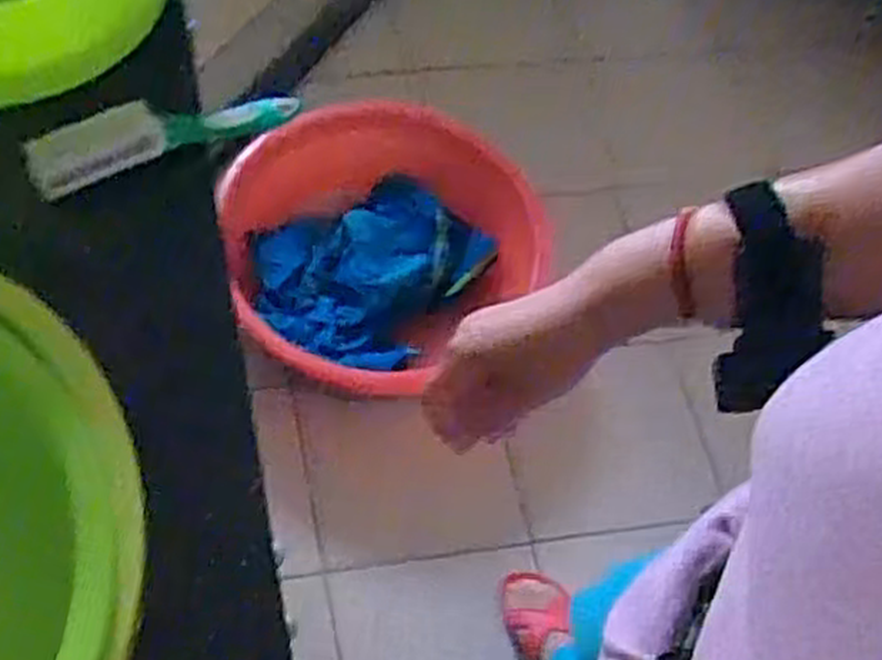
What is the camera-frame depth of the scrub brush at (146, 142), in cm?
65.1
